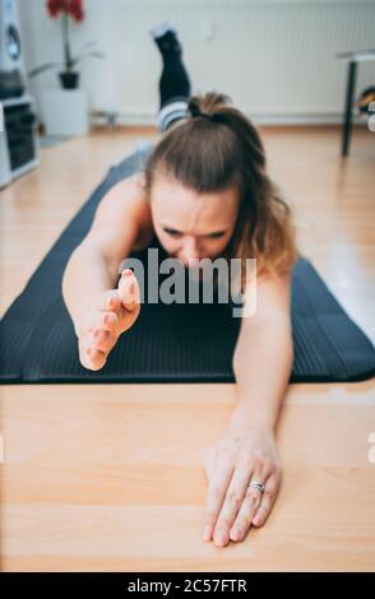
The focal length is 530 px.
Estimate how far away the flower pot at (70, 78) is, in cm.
294.7
